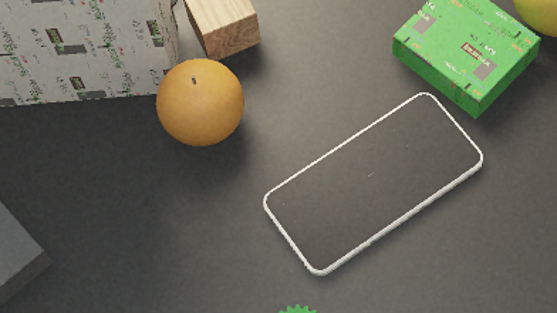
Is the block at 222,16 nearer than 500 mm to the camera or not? No
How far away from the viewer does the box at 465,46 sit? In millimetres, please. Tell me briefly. Looks like 844 mm.
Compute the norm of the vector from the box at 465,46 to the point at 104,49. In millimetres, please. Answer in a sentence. I get 267 mm.
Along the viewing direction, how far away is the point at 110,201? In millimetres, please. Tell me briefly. Around 846 mm.
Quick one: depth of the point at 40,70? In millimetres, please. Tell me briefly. About 837 mm.
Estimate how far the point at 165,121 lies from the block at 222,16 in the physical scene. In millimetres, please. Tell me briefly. Somewhere around 94 mm.
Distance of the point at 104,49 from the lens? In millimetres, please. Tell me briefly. Depth: 814 mm.
